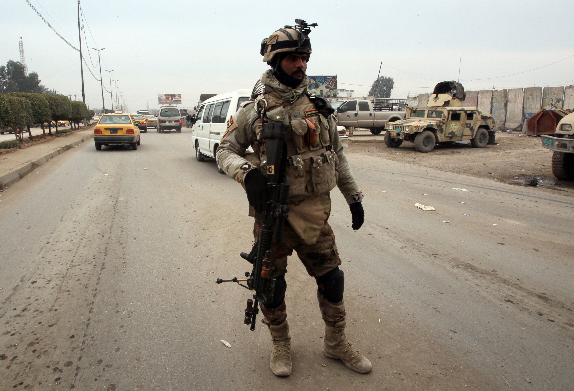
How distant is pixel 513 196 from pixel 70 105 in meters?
26.2

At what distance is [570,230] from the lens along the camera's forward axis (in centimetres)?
500

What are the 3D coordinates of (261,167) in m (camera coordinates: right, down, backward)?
(-0.14, -0.16, -2.09)

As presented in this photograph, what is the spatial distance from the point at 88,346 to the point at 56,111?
2259 cm

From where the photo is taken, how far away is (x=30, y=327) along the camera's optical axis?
8.91 feet

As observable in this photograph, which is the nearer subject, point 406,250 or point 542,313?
point 542,313

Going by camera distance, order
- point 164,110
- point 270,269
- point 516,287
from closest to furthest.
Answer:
point 270,269 → point 516,287 → point 164,110

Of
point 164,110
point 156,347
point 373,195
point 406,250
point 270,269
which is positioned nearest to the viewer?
point 270,269

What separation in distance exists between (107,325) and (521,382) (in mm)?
2781

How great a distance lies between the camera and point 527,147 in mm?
14797

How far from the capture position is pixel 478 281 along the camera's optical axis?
3465mm

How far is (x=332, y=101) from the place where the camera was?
90.5 feet

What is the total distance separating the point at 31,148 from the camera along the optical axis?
547 inches

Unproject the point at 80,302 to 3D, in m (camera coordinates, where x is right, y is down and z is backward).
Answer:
(-1.72, 0.89, -3.07)

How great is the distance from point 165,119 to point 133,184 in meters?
20.1

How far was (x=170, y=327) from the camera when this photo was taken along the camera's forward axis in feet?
8.89

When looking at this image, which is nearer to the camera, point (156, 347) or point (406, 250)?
point (156, 347)

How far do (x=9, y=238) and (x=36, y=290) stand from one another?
1824 mm

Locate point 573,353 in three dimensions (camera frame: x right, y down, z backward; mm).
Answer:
(1884, 1039, -2432)

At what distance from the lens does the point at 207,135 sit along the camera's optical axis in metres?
9.85

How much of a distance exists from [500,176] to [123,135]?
42.3 feet

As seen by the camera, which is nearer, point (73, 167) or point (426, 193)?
point (426, 193)

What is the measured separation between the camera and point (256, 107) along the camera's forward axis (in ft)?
6.88
